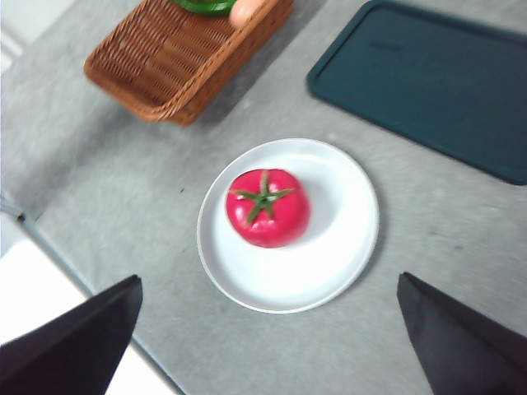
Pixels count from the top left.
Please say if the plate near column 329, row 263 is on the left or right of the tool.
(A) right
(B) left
(A)
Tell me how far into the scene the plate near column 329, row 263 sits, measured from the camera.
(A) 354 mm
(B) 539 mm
(A)
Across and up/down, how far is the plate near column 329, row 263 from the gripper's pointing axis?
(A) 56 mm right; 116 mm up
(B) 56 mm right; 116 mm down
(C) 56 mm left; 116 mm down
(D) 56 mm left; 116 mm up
(B)
